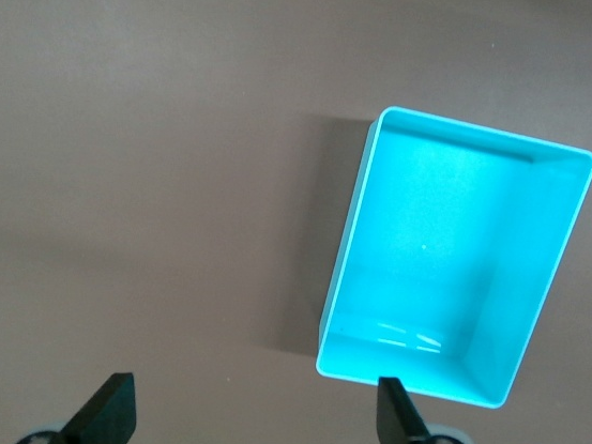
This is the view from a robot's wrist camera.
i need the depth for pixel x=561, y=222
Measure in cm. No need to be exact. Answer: roughly 47 cm
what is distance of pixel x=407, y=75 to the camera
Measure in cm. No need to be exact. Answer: roughly 53 cm
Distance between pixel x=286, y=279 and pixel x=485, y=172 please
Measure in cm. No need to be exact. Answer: roughly 30 cm
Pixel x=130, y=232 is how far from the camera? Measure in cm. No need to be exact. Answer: roughly 56 cm
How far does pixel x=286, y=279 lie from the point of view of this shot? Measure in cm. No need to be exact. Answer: roughly 58 cm
